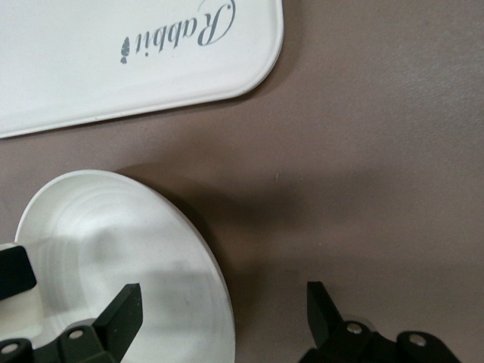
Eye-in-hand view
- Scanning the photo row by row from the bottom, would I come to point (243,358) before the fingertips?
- Yes.
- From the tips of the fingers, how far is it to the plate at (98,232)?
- 122 millimeters.
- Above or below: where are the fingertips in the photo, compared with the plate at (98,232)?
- Below.
